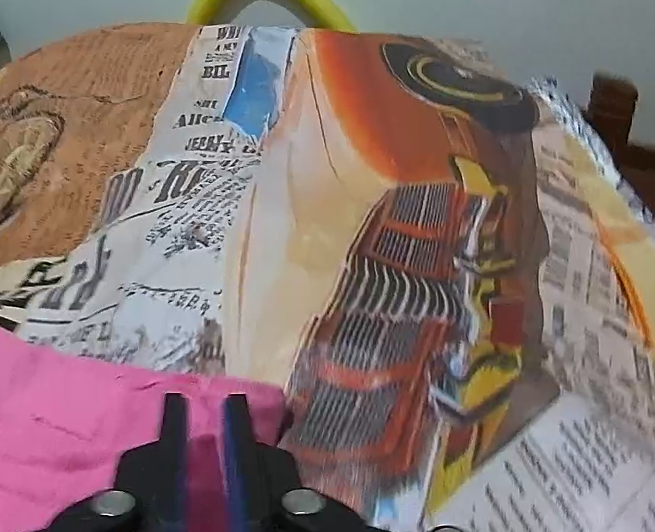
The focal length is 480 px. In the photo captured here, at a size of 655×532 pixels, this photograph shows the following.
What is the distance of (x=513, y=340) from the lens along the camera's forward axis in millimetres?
207

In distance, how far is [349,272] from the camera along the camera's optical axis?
202 millimetres

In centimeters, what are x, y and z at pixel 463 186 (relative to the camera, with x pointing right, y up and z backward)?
(9.7, 5.5, -32.3)

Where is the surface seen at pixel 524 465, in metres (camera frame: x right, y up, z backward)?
(0.069, -0.062, -0.138)

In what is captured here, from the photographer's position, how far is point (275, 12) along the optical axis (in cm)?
112.7

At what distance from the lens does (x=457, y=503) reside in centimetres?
13.2

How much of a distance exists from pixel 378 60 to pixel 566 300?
284 millimetres

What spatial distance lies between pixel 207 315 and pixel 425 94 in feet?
0.983

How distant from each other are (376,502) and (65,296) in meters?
0.191

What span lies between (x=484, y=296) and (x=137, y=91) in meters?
0.384

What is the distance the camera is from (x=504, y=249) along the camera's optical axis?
0.279 m

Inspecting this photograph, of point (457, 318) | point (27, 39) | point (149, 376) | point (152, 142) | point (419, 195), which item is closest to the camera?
point (149, 376)

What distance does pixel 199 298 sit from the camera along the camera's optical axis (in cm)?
18.8

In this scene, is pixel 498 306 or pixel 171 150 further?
pixel 171 150

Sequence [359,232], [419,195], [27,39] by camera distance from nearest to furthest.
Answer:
[359,232] → [419,195] → [27,39]

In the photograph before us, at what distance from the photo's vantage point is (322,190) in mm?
325

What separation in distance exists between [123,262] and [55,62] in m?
0.415

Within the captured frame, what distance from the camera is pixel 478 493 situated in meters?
0.133

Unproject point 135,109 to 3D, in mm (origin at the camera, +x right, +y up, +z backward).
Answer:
(-175, 153, -409)

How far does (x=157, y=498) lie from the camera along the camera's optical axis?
0.074 meters

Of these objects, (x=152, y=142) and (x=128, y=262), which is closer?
(x=128, y=262)

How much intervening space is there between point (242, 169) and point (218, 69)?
0.210 metres

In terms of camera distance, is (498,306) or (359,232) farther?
(359,232)
